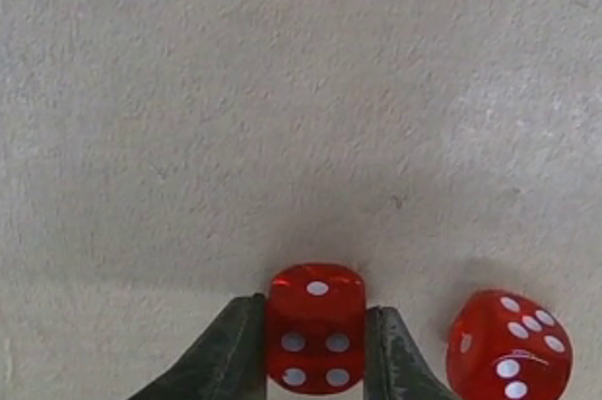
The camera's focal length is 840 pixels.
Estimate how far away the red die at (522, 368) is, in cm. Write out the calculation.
Physical size: about 2.3 cm
Edges: (455, 323), (560, 393)
Size in pixels = sqrt((560 - 455)^2 + (393 - 323)^2) = 126 px
Depth = focal length * physical size / size in pixels = 840 * 2.3 / 126 = 15.3 cm
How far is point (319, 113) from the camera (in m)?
0.142
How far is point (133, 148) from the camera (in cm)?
14.4
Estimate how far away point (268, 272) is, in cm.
15.7
